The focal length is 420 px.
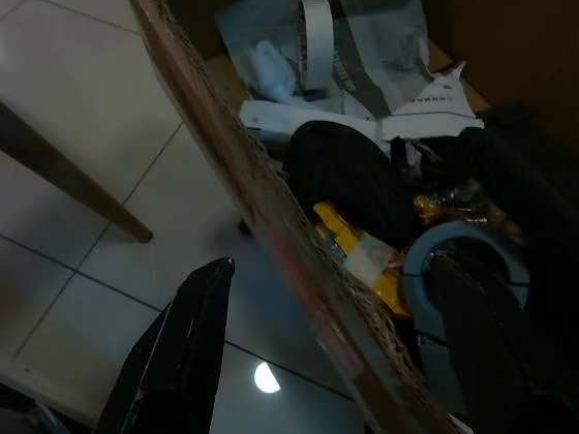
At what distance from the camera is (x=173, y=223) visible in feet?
2.842

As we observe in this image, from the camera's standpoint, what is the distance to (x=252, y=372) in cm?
75.4

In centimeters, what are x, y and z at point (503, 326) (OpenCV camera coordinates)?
(3.9, 2.0, 7.5)

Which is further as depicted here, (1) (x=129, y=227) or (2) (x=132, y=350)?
(1) (x=129, y=227)

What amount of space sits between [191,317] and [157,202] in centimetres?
84.3

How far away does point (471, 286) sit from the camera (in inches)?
3.41

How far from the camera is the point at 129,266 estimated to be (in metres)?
0.833

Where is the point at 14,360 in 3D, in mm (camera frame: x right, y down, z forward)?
(-488, 255, 758)

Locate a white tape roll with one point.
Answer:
(316, 29)

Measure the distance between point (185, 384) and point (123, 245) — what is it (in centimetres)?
84.1

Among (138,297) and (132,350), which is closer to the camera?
(132,350)

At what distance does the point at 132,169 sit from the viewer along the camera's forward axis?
918 mm

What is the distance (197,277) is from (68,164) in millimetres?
616

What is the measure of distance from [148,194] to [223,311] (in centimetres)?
84.2

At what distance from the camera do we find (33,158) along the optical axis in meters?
0.566

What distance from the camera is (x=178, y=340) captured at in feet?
0.253

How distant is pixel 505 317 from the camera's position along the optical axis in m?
0.077
